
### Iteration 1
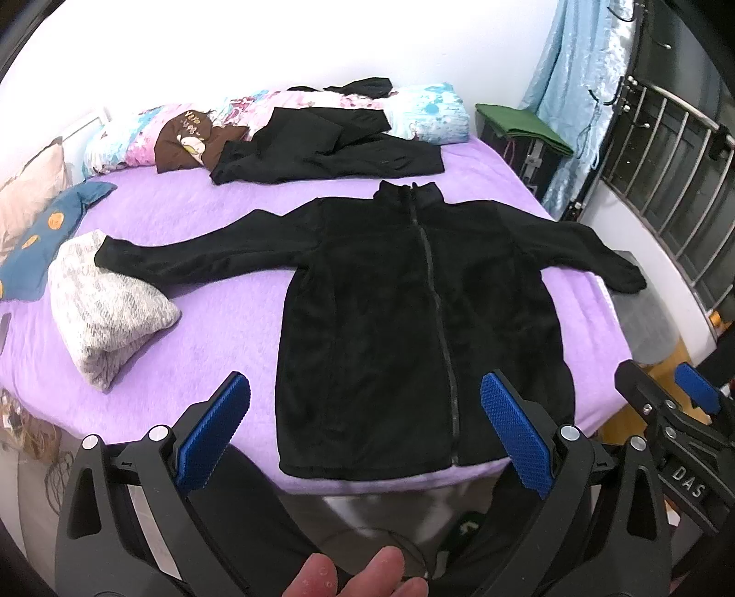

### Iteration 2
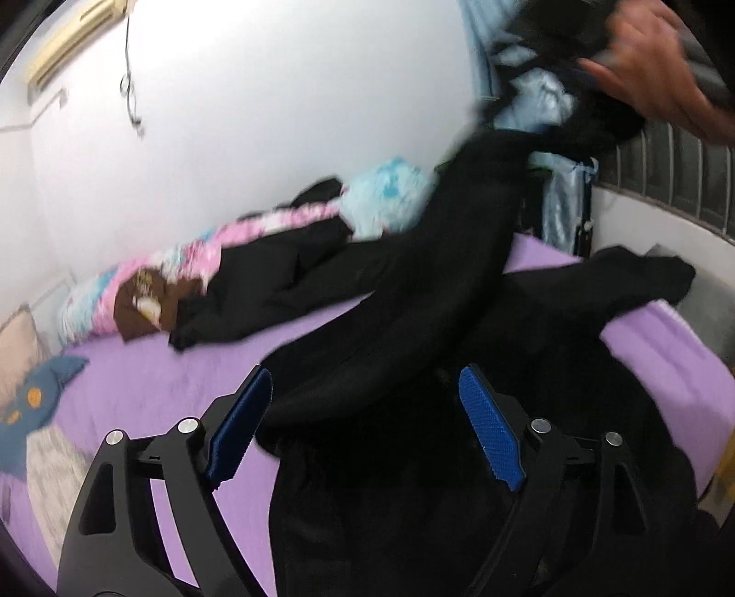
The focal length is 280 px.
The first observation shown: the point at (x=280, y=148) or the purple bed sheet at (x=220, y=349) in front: The purple bed sheet at (x=220, y=349)
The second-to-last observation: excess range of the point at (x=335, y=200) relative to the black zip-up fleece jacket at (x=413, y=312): 196 mm
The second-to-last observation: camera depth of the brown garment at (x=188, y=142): 831 mm
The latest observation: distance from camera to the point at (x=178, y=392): 536 mm
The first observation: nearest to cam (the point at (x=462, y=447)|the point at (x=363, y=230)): The point at (x=462, y=447)
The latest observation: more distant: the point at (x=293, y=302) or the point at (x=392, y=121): The point at (x=392, y=121)
